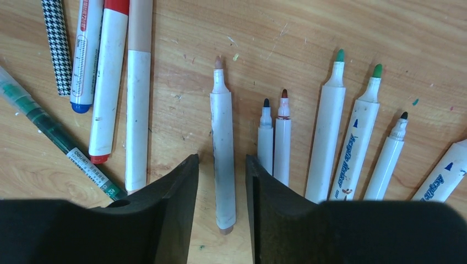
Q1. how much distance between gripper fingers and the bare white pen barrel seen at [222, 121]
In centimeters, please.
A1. approx 2.7 cm

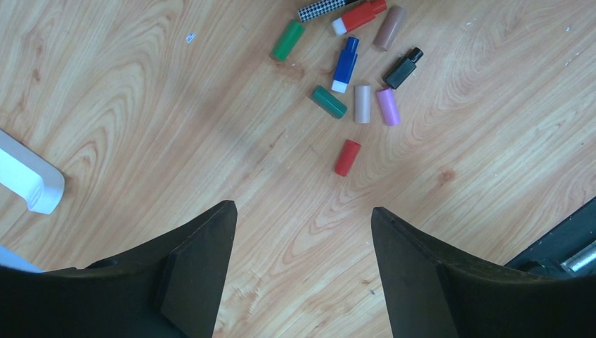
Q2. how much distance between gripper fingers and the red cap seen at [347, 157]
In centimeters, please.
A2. approx 12.1 cm

